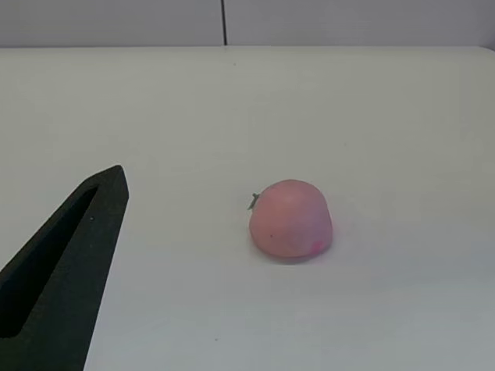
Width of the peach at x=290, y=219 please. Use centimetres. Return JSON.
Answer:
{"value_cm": 5.8}
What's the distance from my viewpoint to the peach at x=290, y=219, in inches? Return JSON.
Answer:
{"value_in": 13.6}
